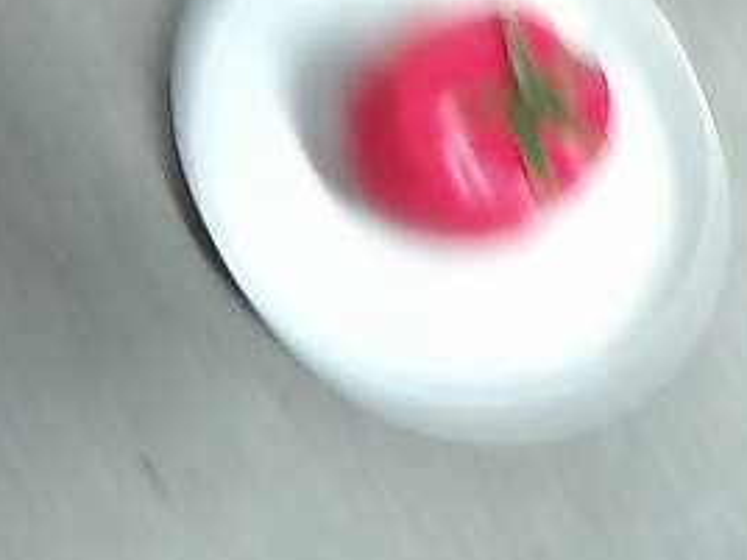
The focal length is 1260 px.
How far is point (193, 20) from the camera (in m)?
0.396
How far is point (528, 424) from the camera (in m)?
0.410
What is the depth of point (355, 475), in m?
0.382
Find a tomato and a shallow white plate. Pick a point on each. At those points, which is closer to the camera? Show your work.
Tomato: pixel (478, 115), depth ≈ 36.4 cm
Shallow white plate: pixel (525, 338), depth ≈ 41.3 cm
Depths: 36.4 < 41.3
Answer: tomato
